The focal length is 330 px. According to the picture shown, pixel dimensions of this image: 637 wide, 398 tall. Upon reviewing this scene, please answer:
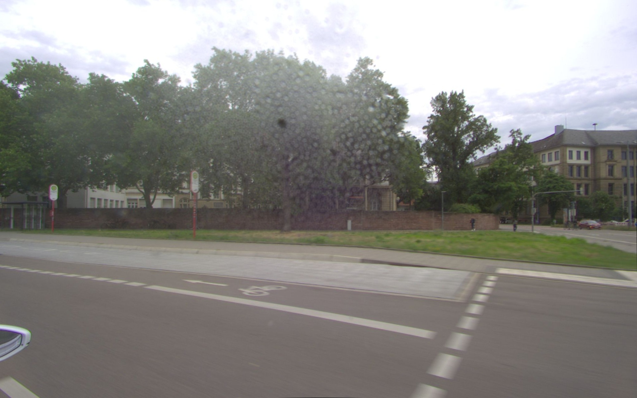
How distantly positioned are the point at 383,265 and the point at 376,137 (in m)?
25.3

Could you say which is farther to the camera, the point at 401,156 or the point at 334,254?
the point at 401,156

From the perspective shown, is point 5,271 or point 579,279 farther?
point 5,271

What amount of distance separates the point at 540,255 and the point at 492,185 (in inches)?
1598

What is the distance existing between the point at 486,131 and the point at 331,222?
103ft

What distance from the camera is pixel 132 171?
102 feet

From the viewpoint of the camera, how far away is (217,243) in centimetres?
1523

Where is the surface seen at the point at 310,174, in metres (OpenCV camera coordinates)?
(-0.93, -3.03, 33.63)

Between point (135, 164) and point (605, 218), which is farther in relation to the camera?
point (605, 218)

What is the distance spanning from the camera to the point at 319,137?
18.0 m

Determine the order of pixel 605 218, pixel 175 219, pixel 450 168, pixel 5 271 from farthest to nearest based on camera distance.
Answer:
1. pixel 605 218
2. pixel 450 168
3. pixel 175 219
4. pixel 5 271

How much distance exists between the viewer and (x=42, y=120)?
3520 centimetres

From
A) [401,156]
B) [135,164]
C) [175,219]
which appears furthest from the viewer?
[401,156]

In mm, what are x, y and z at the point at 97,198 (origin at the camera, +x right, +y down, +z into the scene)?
(-37047, -1133, 54420)

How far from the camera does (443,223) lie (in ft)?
133

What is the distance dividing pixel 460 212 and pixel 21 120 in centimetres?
4949

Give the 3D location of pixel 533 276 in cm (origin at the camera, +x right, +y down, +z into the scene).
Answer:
(499, 160, 757)

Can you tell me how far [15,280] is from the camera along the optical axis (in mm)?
7537

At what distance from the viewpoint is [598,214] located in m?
77.0

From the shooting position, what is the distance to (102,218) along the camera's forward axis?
37140 millimetres

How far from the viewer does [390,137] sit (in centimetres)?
3464

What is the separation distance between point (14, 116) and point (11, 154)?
14.2ft

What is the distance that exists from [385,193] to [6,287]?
48.9 meters
